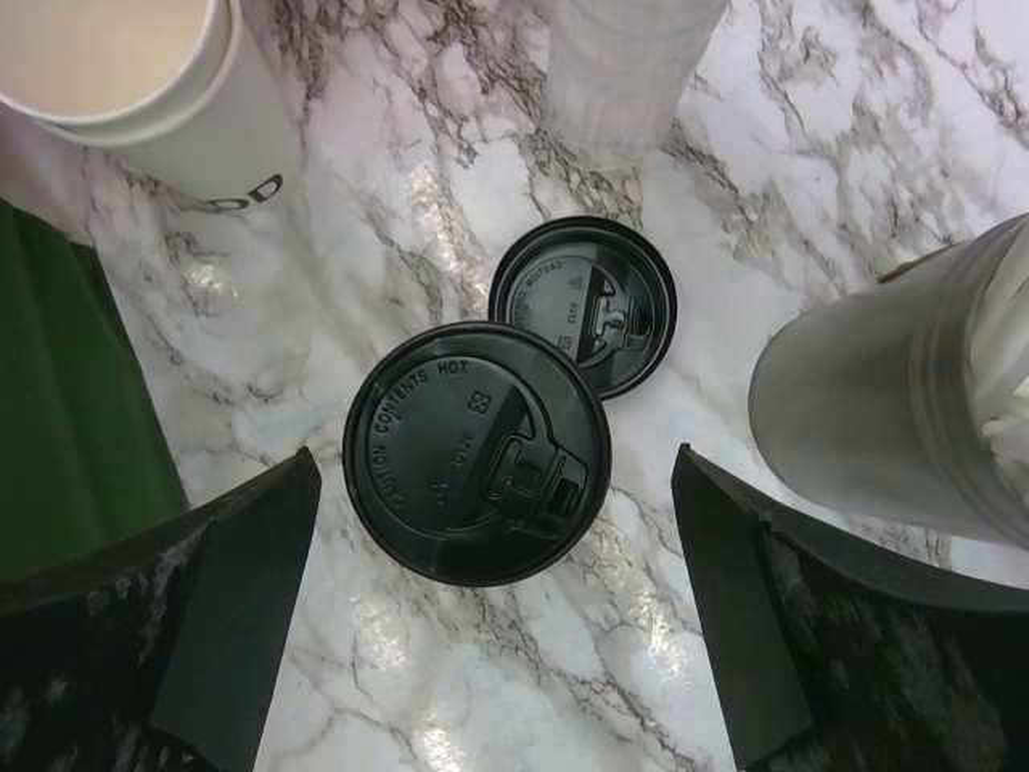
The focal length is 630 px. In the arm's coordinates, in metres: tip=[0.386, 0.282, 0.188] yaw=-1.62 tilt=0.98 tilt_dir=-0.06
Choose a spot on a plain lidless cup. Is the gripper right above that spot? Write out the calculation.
Plain lidless cup: at (201, 121)
Going straight down, the gripper lands at: (497, 469)
Offset right in the image ≈ -0.108 m
Offset up in the image ≈ 0.128 m
Image right, in the arm's axes = (cos(yaw), sin(yaw)) = (cos(-1.62), sin(-1.62)) = (-0.049, -0.999)
Image up, in the arm's axes = (-sin(yaw), cos(yaw)) = (0.999, -0.049)
Move = offset right × image right + offset up × image up = -0.108 × (-0.049, -0.999) + 0.128 × (0.999, -0.049) = (0.133, 0.102) m
New position = tip + move = (0.386, 0.282) + (0.133, 0.102) = (0.519, 0.384) m
Length of the move = √(0.133² + 0.102²) = 0.168 m
Lined up (within 0.02 m)? 0.168 ≥ 0.02, so no
